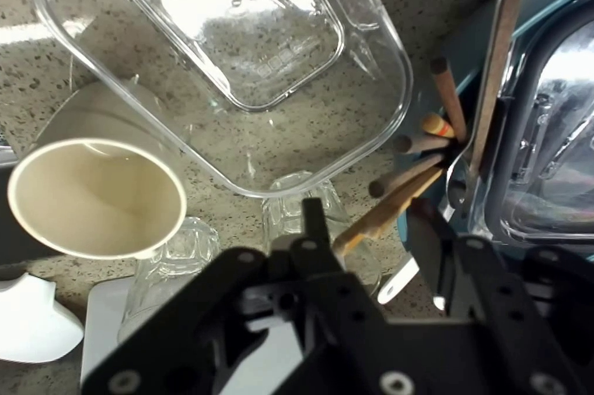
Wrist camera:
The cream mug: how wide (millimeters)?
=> 92
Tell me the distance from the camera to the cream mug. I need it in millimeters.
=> 289
